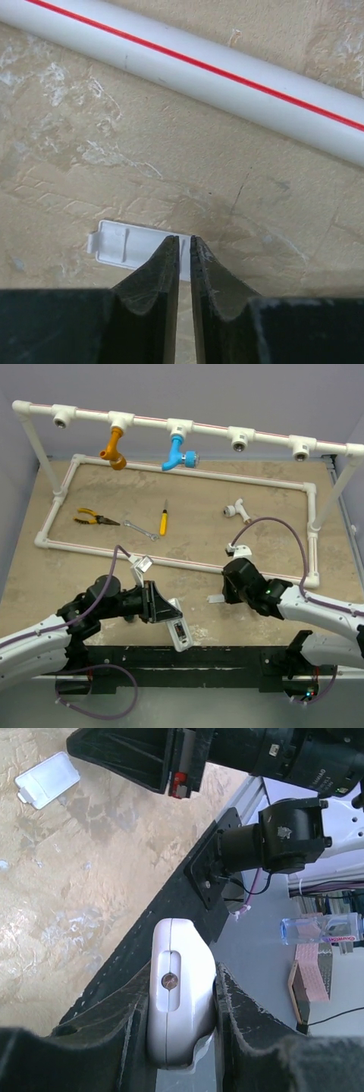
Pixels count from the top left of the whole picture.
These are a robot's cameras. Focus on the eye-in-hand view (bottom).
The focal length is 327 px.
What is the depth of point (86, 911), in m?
0.265
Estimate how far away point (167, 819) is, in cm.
37.9
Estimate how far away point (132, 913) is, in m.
0.312
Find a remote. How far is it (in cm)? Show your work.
Location: (182, 948)
Opposite edges: (179, 1069), (187, 919)
Span in the image = sqrt((187 - 179)^2 + (1069 - 919)^2) = 150 px
True span: about 4.7 cm
Distance from the camera = focal length * true span / span in the image = 327 * 4.7 / 150 = 10.2 cm
